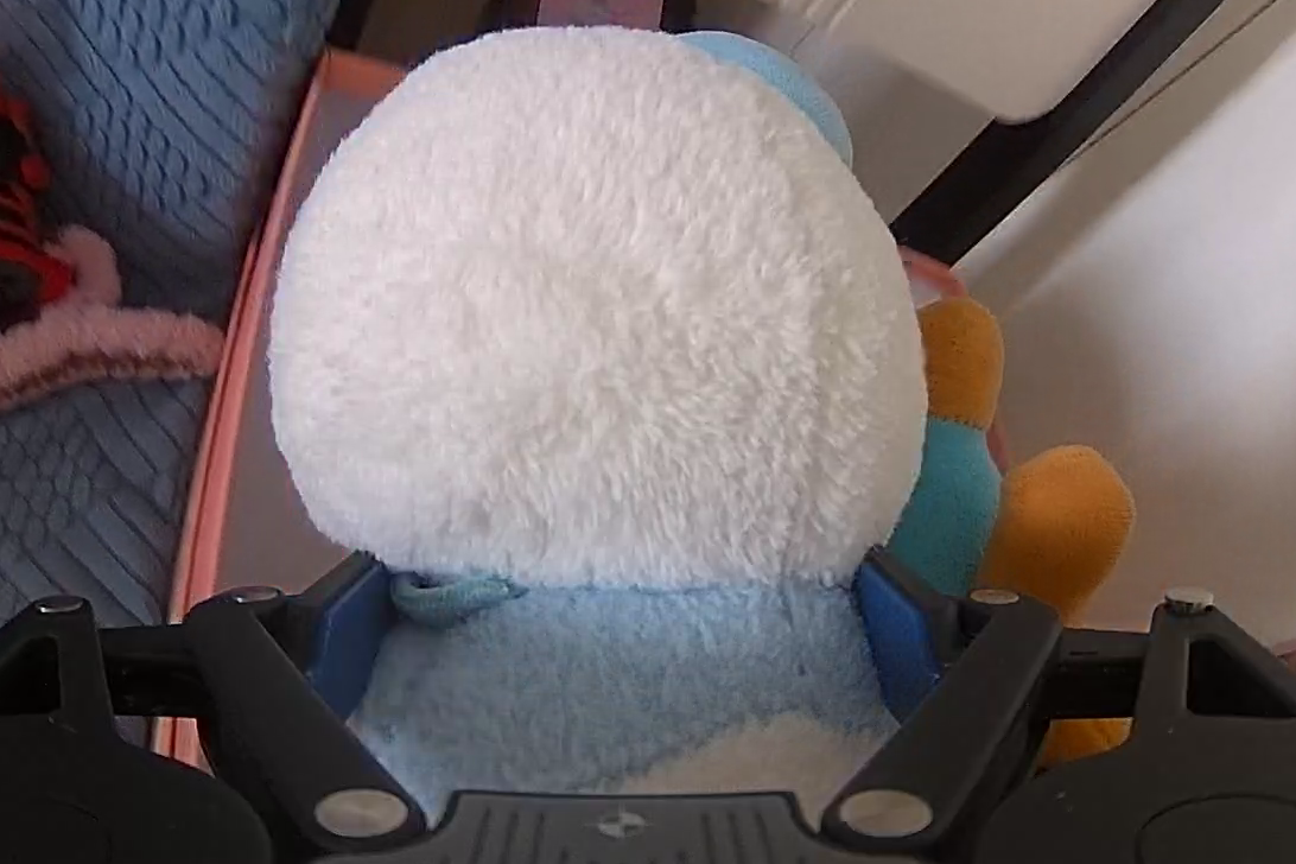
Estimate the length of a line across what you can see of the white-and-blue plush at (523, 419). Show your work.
Actual span ~ 9.6 cm
Edges: (275, 419), (924, 421)
Span in the image = sqrt((924 - 275)**2 + (421 - 419)**2) = 649 px
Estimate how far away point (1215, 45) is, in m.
0.420
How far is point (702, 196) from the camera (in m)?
0.119
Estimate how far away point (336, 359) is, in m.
0.122
